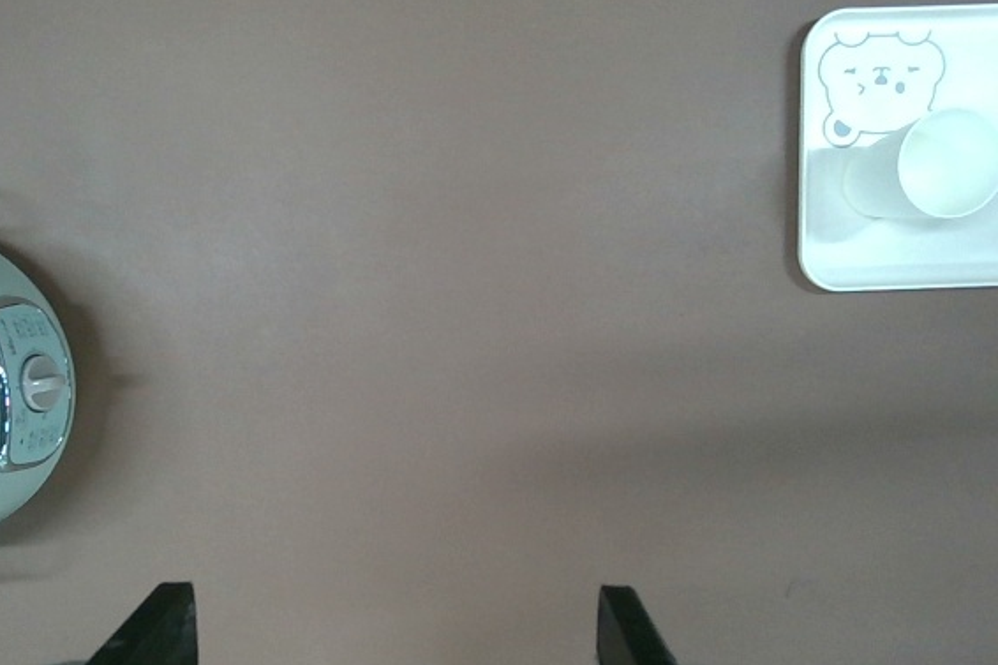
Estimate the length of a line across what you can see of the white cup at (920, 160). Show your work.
Actual span ~ 7.0 cm
Edge pixels: (920, 119), (920, 217)
Span in the image = 217 - 119 = 98 px
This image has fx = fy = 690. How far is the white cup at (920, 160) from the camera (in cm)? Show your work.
Distance from the camera = focal length * actual span / span in the image = 690 * 7.0 / 98 = 49.3 cm
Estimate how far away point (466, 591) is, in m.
0.584
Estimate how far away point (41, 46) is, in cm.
53.5
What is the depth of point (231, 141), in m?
0.545
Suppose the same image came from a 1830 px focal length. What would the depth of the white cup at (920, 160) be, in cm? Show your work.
Distance from the camera = focal length * actual span / span in the image = 1830 * 7.0 / 98 = 130.7 cm
